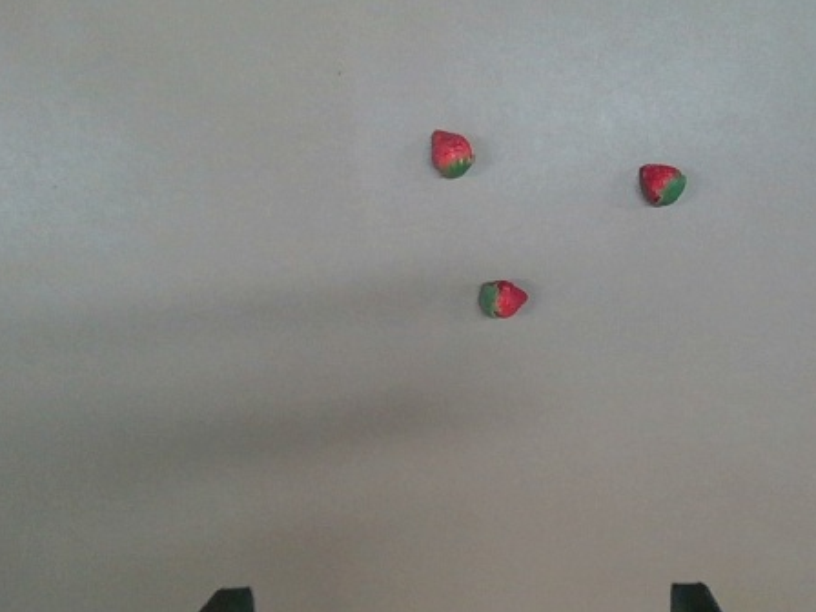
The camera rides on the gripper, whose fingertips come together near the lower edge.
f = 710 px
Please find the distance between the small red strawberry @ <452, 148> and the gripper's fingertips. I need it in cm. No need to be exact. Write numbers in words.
Forty-four centimetres.
